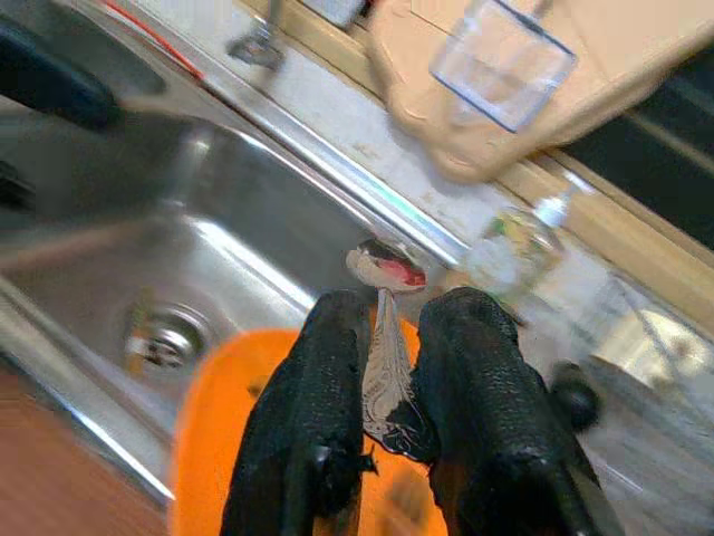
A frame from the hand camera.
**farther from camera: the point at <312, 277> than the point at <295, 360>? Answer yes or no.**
Yes

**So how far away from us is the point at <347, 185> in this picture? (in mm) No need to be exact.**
605

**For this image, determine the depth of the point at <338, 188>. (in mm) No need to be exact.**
590

